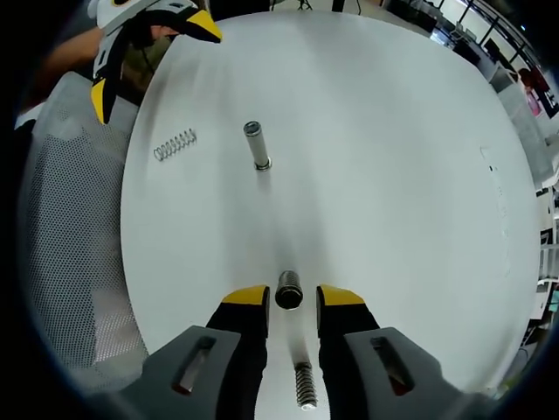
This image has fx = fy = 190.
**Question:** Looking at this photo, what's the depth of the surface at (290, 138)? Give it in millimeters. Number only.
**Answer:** 176

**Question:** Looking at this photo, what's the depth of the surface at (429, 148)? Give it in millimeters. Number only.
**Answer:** 179

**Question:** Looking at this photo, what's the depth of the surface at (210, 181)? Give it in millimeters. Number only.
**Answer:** 166

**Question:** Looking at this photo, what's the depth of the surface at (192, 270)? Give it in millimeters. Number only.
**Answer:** 147

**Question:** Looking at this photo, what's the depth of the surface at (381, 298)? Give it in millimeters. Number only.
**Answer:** 141

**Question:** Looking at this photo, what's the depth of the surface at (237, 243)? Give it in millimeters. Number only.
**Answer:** 154

